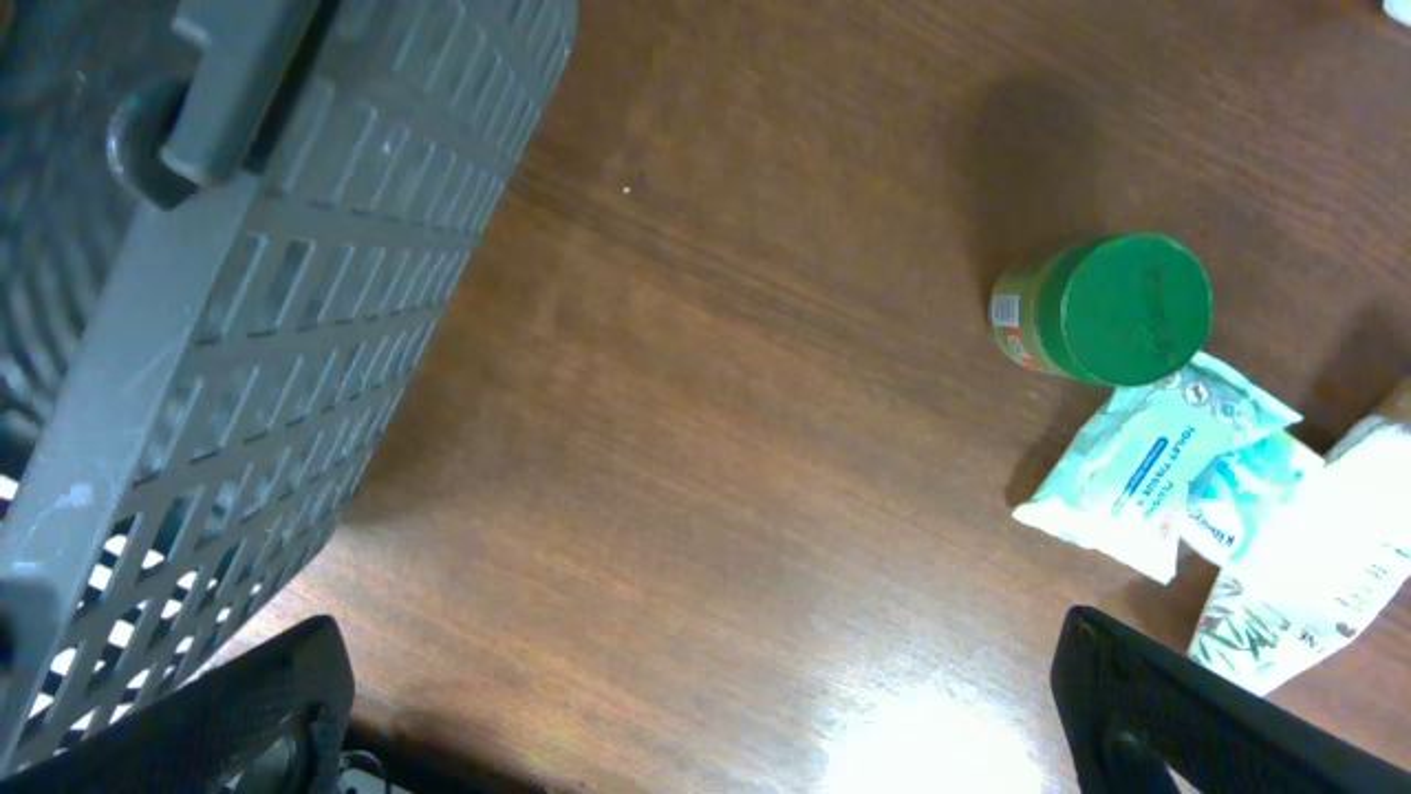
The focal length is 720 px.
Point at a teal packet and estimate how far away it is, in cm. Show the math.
Location: (1173, 422)
Edges: (1089, 548), (1234, 368)
Size in the image = √((1234 - 1089)² + (548 - 368)²) = 231 px
Physical size ≈ 11.6 cm
Distance from the camera = focal length · physical size / size in the image = 720 · 11.6 / 231 = 36.2 cm
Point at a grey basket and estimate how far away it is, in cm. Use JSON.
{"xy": [281, 283], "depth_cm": 17.5}
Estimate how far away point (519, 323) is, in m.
0.387
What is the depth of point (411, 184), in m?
0.222
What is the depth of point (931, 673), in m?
0.414
